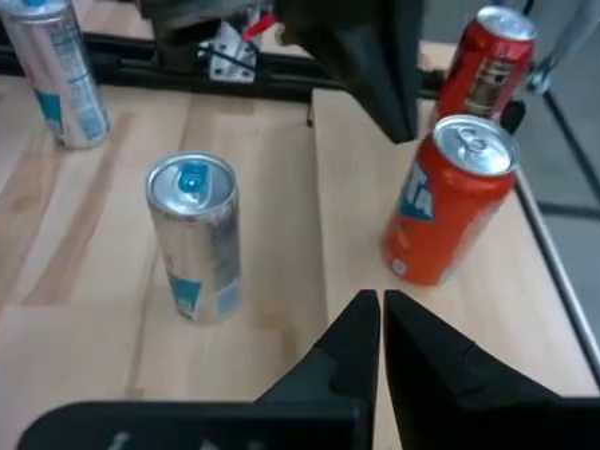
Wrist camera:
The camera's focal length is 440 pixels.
[request] For someone facing the camera, would it be right to tell them the silver-blue can at 193,193 is on their right compared to the orange can at 461,180?
[reply] Yes
[request] Which of the red can at 490,64 or the silver-blue can at 193,193 has the larger y coordinate if y increases upward in the image?
[reply] The red can
[request] Should a centred tool travel towards or away from the left side of the frame to grab the red can at 490,64?
[reply] Away from
[request] An arm moving in from the image's right side grabs the first object it reaches horizontally. Which is it, the red can at 490,64 or the silver-blue can at 193,193?
[reply] The red can
[request] Sorting items by how far they are from the camera, closest first, does the red can at 490,64 come after the orange can at 461,180?
[reply] Yes
[request] If the lens is focused on the red can at 490,64, should I tell the photographer to turn the focus farther or nearer to sharpen the orange can at 461,180?
[reply] Nearer
